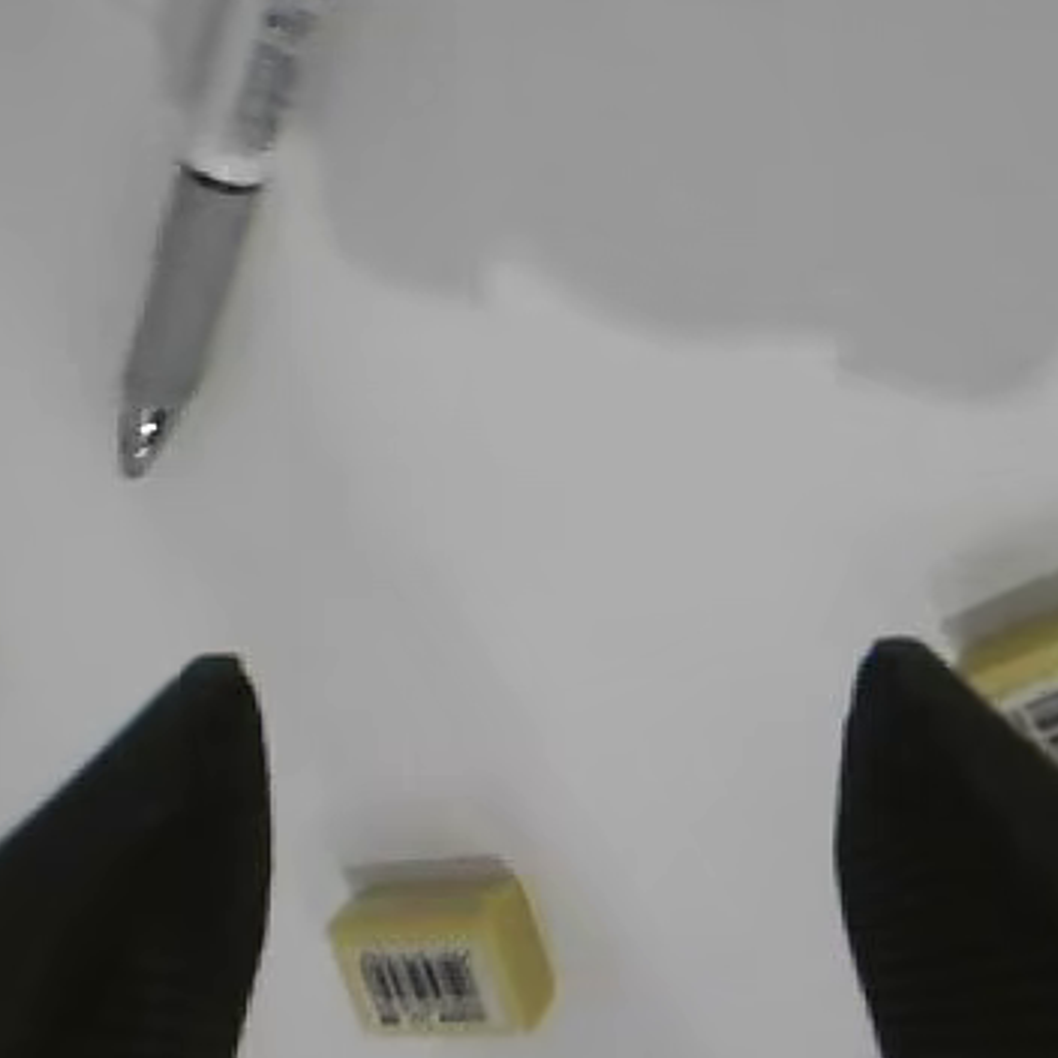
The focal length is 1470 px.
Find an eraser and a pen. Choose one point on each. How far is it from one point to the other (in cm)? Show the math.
Eraser: at (440, 948), depth ≈ 23.1 cm
Pen: at (229, 175), depth ≈ 21.4 cm
Offset across the image ≈ 12.1 cm
Depth offset = 23.1 - 21.4 = 1.7 cm
Straight-line distance = sqrt(offset across the image^2 + depth offset^2) = sqrt(12.1^2 + 1.7^2) = 12.2 cm
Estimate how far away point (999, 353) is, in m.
0.182
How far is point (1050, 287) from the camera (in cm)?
17.7
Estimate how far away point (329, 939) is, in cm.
23.9
